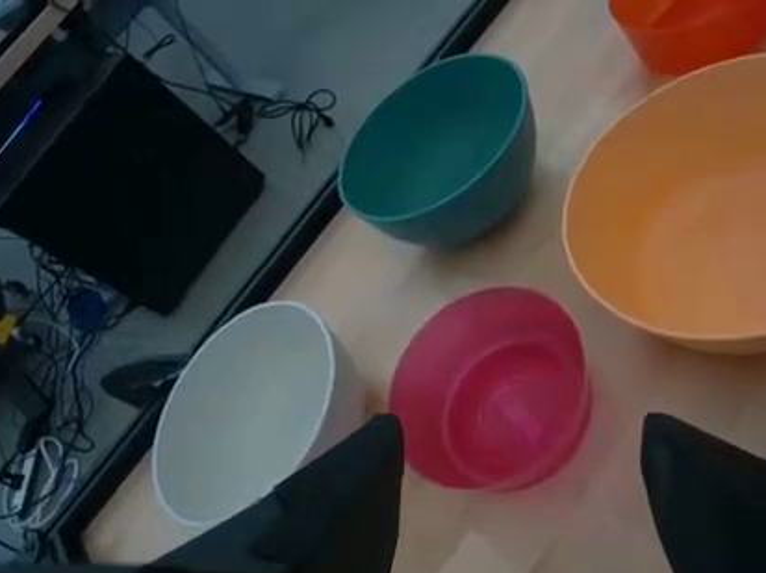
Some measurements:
<question>Horizontally in the photo, is the path from the white bowl at pixel column 266, row 405 to the pink bowl at pixel column 492, row 397 to the right or to the left?</question>
<answer>right</answer>
<question>which way from the greenish bowl at pixel column 438, row 165 are the jaws in the image, right or left?</question>
<answer>right</answer>
<question>Tell me whether the white bowl at pixel column 266, row 405 needs to go down or up in the image to reach the greenish bowl at pixel column 438, row 165.</question>
<answer>up</answer>
<question>To get to the greenish bowl at pixel column 438, row 165, does the pink bowl at pixel column 492, row 397 need to travel up or down in the frame?</question>
<answer>up</answer>
